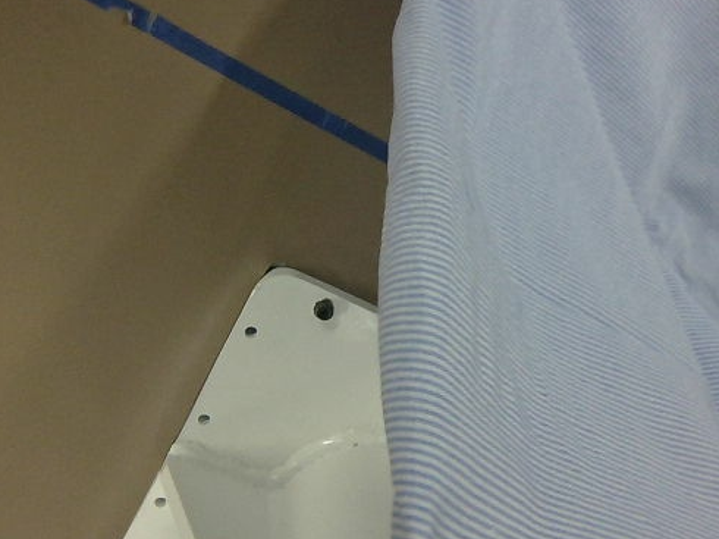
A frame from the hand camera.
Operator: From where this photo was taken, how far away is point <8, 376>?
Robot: about 36.1cm
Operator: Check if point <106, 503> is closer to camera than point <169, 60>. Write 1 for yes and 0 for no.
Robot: 0
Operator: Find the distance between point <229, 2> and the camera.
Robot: about 33.0cm
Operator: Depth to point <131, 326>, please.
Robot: about 36.3cm
